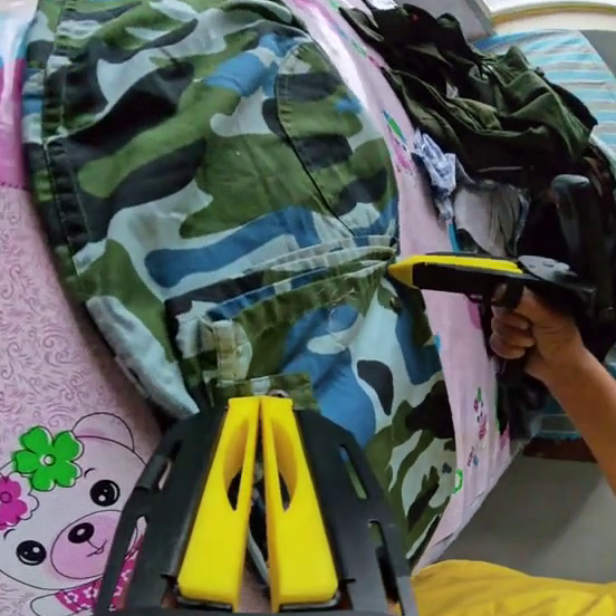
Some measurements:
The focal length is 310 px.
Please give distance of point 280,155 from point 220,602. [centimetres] About 25 centimetres.
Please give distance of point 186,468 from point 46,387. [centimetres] About 11 centimetres.
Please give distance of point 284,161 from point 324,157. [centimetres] About 4 centimetres.
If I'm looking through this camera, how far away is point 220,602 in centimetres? About 4 centimetres.
